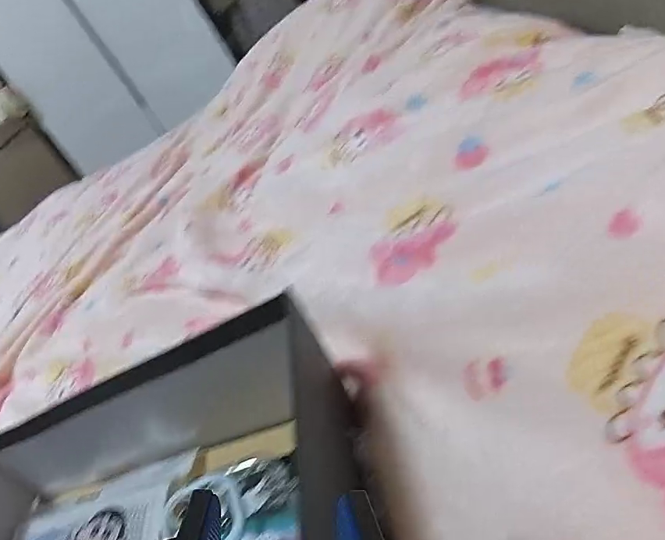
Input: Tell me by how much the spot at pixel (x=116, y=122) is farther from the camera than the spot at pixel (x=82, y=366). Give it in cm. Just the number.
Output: 115.4
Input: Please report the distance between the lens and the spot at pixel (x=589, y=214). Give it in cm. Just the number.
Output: 22.3
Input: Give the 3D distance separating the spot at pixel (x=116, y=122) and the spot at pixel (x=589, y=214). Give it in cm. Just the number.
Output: 173.0
